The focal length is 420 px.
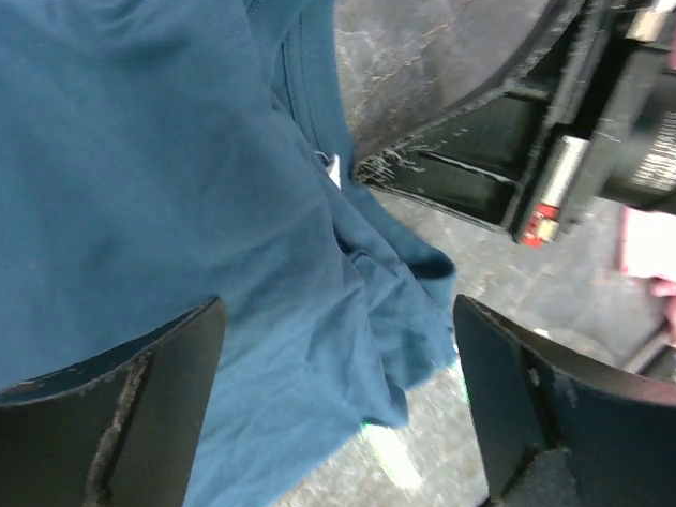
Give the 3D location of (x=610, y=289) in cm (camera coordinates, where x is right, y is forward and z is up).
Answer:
(24.0, 36.5, -3.2)

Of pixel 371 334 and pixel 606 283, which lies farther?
pixel 606 283

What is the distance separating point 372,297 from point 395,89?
0.369 feet

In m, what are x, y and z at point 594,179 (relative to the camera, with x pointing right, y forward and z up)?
(0.101, 0.163, 0.029)

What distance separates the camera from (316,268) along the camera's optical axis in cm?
16.8

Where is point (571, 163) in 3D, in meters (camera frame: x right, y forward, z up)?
(0.092, 0.163, 0.035)

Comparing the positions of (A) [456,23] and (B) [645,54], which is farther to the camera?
(A) [456,23]

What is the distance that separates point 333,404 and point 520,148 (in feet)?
0.489

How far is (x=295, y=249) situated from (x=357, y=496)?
0.663 ft

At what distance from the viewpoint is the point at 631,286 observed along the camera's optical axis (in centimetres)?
38.1

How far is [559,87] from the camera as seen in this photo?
0.528 ft

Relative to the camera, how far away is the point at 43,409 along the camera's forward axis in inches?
2.40

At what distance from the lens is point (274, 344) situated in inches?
6.90

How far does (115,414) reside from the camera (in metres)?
0.079

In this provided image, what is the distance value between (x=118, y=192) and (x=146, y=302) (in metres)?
0.040

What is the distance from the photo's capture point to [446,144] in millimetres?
193

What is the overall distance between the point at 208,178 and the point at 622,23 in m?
0.158

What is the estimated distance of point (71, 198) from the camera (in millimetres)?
141

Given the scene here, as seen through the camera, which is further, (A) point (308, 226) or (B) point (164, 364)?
(A) point (308, 226)

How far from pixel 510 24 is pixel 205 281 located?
0.773 ft

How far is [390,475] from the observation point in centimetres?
28.9

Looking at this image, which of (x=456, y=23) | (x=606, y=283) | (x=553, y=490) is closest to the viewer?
(x=553, y=490)

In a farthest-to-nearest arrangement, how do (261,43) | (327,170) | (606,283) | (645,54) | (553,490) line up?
(606,283) > (327,170) > (261,43) > (645,54) > (553,490)
